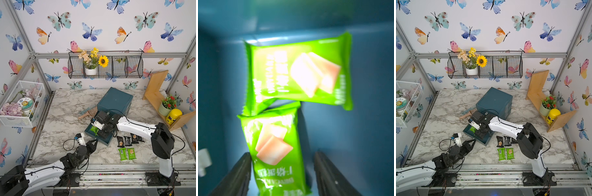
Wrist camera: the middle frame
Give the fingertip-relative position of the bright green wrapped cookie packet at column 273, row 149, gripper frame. 0.006 metres to the left, 0.019 metres up, 0.005 metres back.
